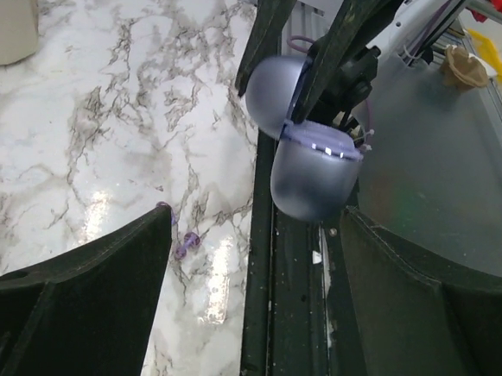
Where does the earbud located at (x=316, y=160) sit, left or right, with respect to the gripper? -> right
